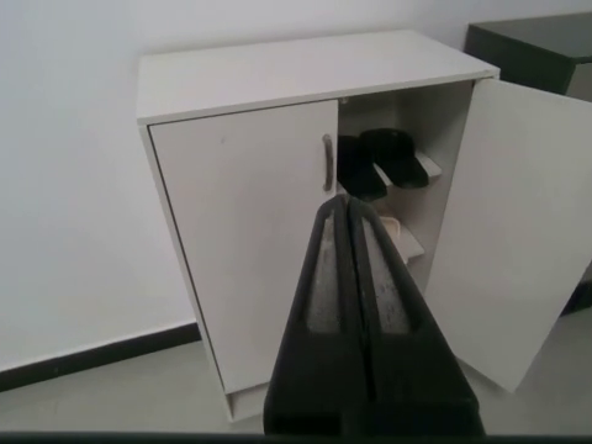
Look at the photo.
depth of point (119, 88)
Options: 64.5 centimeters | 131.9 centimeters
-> 64.5 centimeters
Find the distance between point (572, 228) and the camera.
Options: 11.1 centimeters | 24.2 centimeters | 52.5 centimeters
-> 52.5 centimeters
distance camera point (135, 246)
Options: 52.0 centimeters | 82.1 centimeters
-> 82.1 centimeters
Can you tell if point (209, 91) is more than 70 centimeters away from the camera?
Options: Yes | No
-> No
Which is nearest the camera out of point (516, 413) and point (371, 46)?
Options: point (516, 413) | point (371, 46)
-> point (371, 46)
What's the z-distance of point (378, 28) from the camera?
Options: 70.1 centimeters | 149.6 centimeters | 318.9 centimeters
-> 70.1 centimeters
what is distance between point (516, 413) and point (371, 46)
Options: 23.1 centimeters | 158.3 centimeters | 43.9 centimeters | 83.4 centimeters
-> 83.4 centimeters
